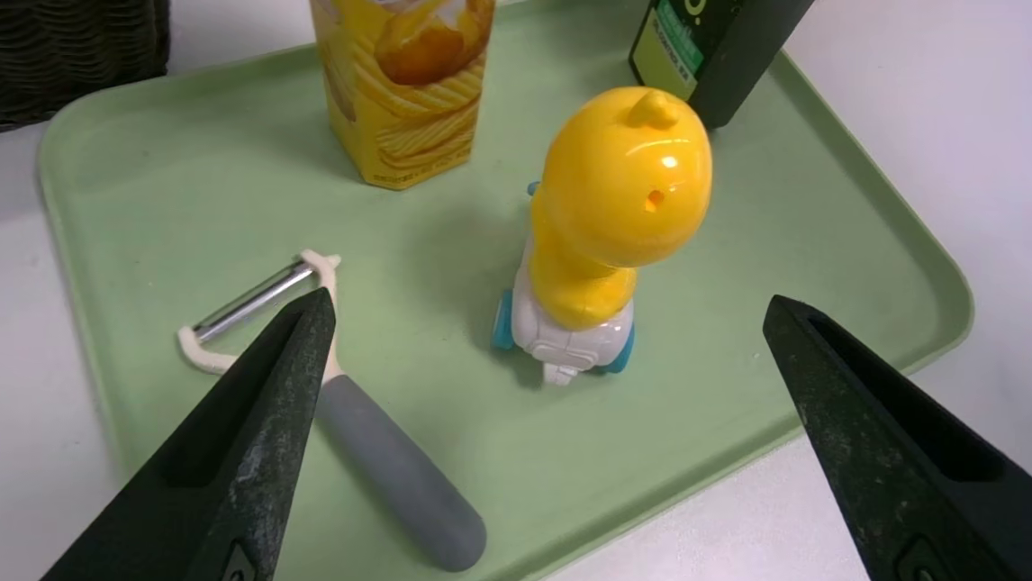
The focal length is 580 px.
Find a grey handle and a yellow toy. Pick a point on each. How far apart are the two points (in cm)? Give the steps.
Grey handle: at (437, 516), depth ≈ 20.4 cm
Yellow toy: at (621, 195), depth ≈ 15.9 cm
Difference in the image plane ≈ 11.7 cm
Depth difference = 20.4 − 15.9 = 4.5 cm
Total distance = √(difference in the image plane² + depth difference²) = √(11.7² + 4.5²) = 12.5 cm
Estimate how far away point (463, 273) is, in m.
0.265
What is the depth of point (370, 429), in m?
0.215
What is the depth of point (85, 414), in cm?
22.0
